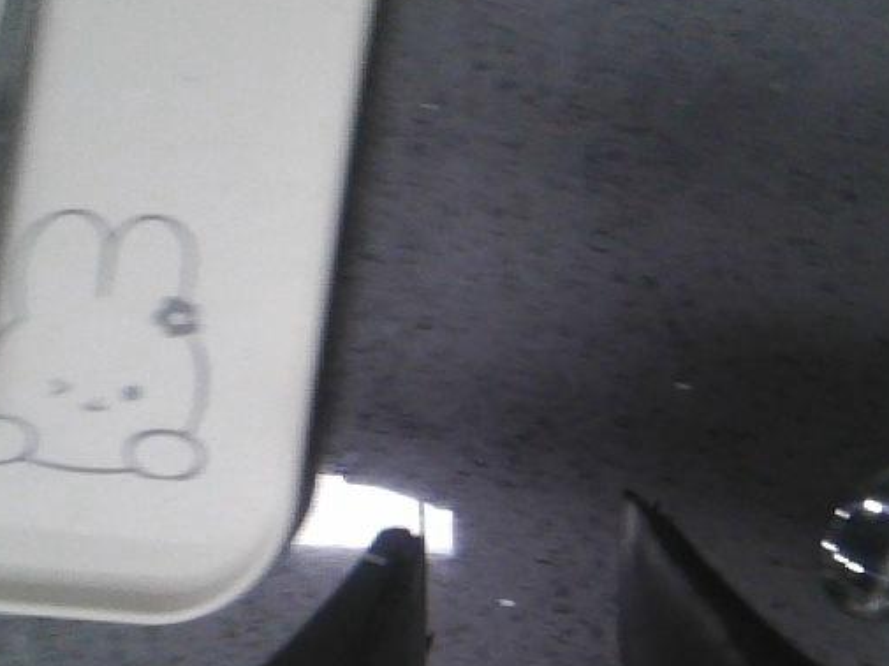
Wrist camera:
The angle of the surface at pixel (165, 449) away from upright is 89 deg.
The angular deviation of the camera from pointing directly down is 3 deg.
